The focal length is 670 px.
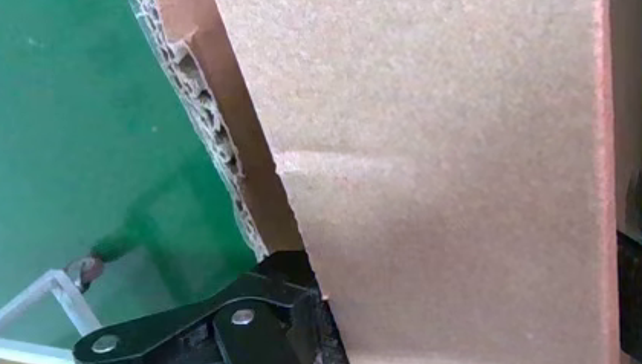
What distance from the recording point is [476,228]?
0.113m

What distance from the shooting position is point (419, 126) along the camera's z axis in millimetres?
107

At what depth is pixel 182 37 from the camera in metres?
0.138

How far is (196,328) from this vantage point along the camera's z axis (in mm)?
125

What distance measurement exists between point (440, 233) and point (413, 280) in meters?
0.014

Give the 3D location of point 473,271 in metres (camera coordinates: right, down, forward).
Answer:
(0.028, 0.016, 0.118)

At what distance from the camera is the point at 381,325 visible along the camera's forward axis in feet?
0.447

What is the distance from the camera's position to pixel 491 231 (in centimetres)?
11.2

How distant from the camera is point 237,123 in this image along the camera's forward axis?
14.9 cm

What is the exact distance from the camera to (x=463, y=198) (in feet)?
0.363

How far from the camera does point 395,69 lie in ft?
0.338

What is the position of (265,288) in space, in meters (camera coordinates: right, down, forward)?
(-0.011, 0.021, 0.136)

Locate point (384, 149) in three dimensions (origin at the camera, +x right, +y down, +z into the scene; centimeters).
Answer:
(1.1, -0.6, 11.2)
